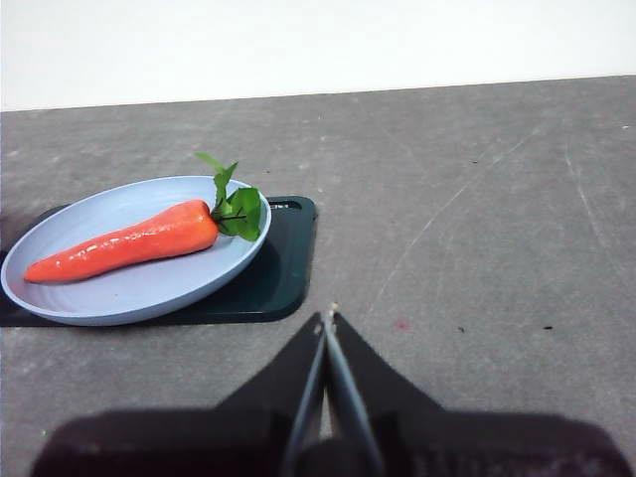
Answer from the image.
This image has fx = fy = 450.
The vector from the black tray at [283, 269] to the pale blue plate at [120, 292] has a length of 0.118 m.
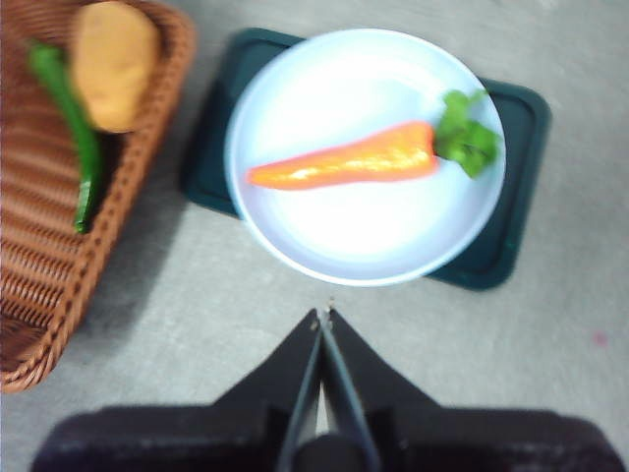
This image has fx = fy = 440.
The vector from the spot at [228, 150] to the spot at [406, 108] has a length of 0.139 m.
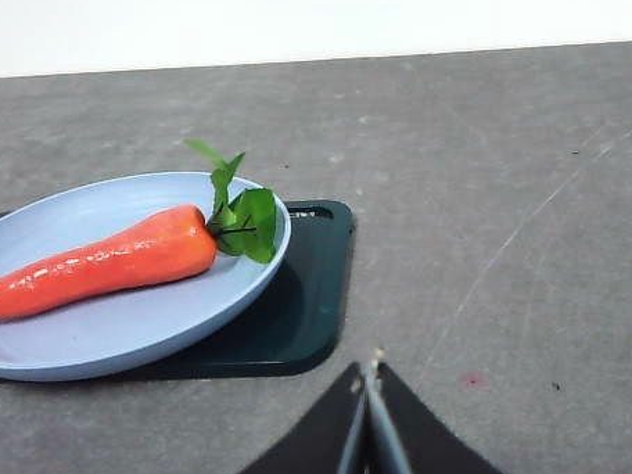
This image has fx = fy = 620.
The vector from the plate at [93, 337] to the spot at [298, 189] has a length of 0.189 m.
